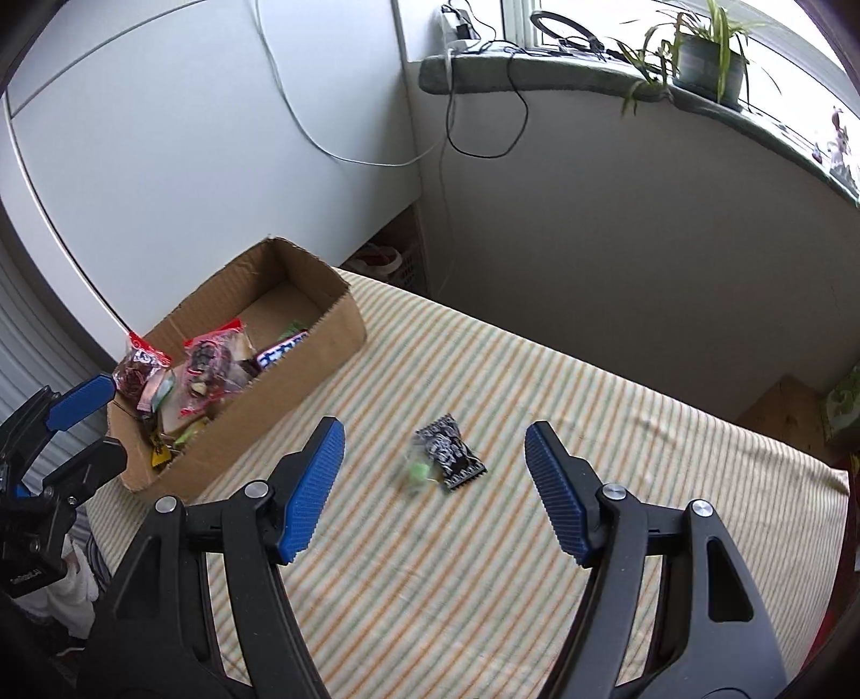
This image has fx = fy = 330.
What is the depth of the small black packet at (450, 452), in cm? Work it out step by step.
Real span ≈ 2.3 cm
Edge pixels: (434, 461), (465, 444)
Apparent span = √((465 − 434)² + (461 − 444)²) = 35 px
Distance = focal length × real span / apparent span = 330 × 2.3 / 35 = 21.7 cm
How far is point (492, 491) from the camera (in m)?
0.201
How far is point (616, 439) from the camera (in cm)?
20.7
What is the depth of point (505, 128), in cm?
47.8
